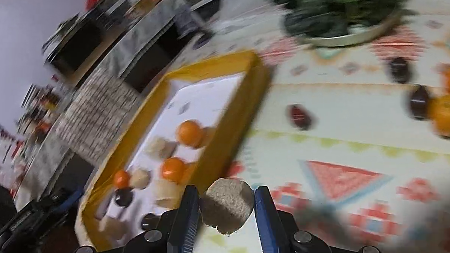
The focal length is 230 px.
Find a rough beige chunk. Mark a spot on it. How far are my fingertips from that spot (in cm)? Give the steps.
Where the fingertips would meet: at (225, 196), depth ~ 12.9 cm
Rough beige chunk: at (226, 206), depth ~ 10.9 cm
Forward = object depth - fingertip depth = 10.9 - 12.9 = -2.0 cm
Right of the fingertips ~ 0.0 cm
Down from the fingertips ~ 0.0 cm
Straight-line distance = sqrt(forward**2 + right**2 + down**2) = sqrt((-2.0)**2 + 0.0**2 + 0.0**2) = 2.0 cm
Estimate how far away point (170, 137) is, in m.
0.358
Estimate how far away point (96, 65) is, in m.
1.224
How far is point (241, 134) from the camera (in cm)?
26.8
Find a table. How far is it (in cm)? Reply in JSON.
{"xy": [359, 174], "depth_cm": 15.7}
